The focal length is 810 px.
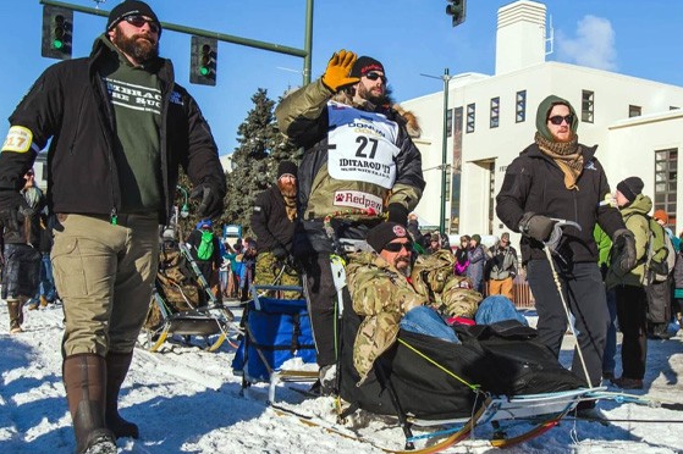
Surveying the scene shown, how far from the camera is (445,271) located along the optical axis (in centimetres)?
441

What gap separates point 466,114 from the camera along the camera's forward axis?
139 feet

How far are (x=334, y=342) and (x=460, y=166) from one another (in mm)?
38836

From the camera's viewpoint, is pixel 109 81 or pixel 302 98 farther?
pixel 302 98

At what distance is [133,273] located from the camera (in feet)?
11.5

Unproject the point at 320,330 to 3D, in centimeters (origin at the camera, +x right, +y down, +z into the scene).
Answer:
(-12, 59, 464)

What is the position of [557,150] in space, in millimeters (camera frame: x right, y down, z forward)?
(1305, -461, 4907)

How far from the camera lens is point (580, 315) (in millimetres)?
4834

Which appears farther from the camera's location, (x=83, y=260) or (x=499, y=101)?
(x=499, y=101)

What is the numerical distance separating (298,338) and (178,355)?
251 cm

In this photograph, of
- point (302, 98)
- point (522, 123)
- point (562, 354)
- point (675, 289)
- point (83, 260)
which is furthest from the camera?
point (522, 123)

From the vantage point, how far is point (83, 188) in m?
3.28

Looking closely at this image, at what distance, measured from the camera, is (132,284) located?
11.5ft

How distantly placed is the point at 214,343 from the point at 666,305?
5043 mm

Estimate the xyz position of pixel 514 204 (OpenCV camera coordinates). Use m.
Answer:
(1.03, -0.13, 4.83)

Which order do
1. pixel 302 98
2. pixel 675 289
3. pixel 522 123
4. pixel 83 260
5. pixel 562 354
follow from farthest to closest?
pixel 522 123, pixel 675 289, pixel 562 354, pixel 302 98, pixel 83 260

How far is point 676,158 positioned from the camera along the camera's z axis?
1320 inches

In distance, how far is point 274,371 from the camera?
16.1 ft

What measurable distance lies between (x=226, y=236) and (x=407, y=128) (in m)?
22.4

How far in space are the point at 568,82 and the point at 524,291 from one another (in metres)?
21.0

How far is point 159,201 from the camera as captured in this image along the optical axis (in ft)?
11.6

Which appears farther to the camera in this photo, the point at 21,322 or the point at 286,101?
the point at 21,322

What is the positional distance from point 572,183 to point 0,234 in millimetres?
6582
